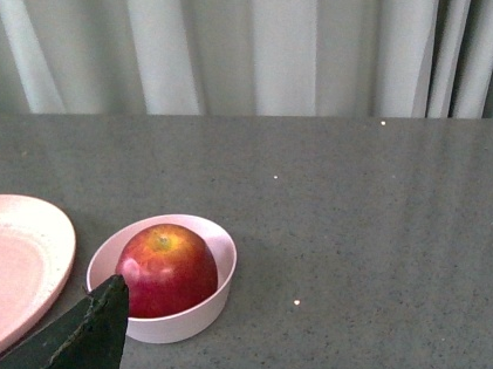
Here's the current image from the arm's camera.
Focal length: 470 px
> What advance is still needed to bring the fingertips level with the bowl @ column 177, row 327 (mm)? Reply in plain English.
Along the tool axis, the bowl @ column 177, row 327 sits beyond the tool tip by 177 millimetres.
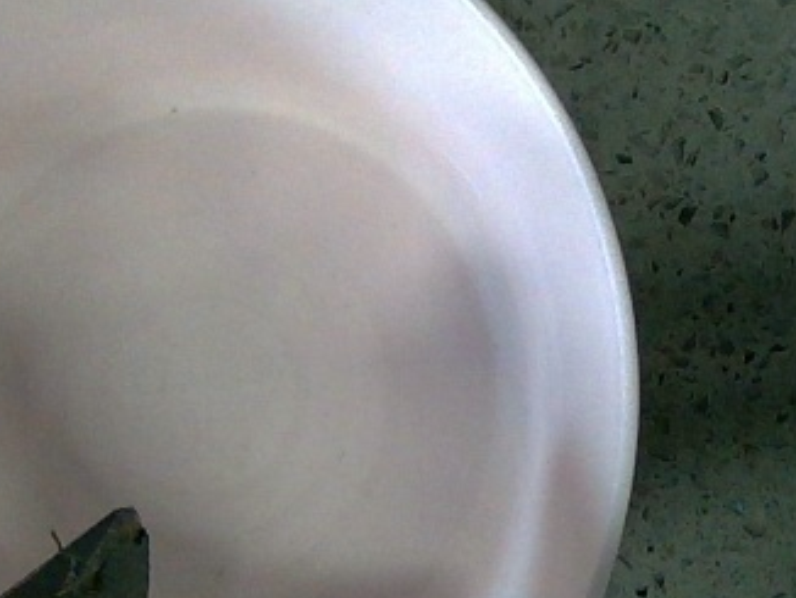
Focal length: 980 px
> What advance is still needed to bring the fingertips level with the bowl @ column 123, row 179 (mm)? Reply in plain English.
Along the tool axis, the bowl @ column 123, row 179 sits beyond the tool tip by 57 millimetres.
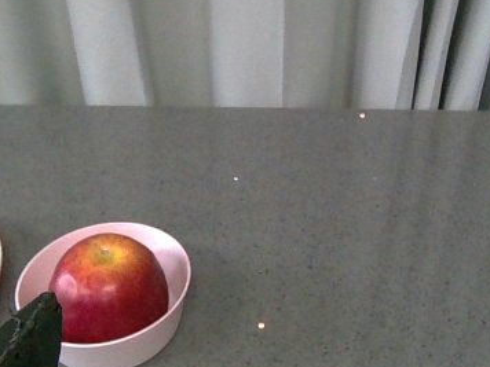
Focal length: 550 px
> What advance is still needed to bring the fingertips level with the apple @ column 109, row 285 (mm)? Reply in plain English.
Along the tool axis, the apple @ column 109, row 285 sits beyond the tool tip by 196 millimetres.
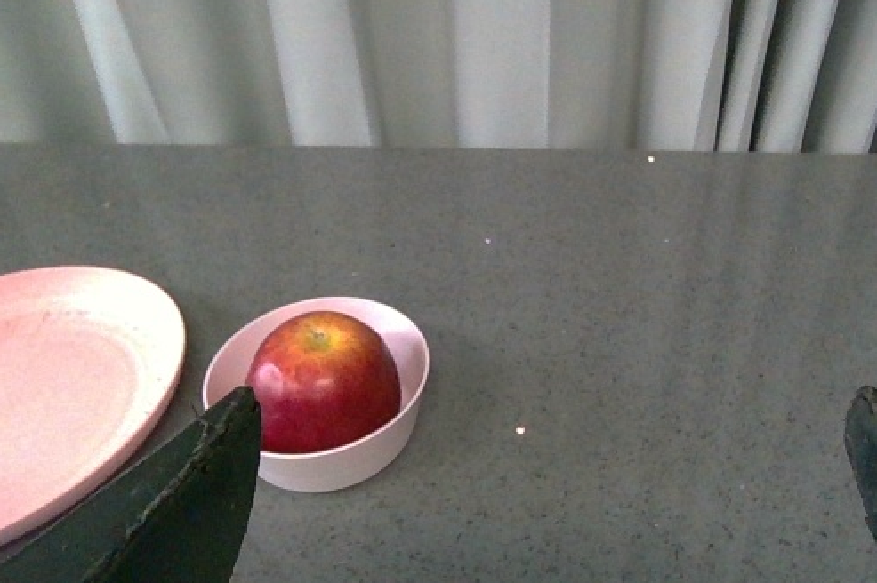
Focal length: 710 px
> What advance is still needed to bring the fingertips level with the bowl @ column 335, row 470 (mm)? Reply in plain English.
Along the tool axis, the bowl @ column 335, row 470 sits beyond the tool tip by 178 millimetres.
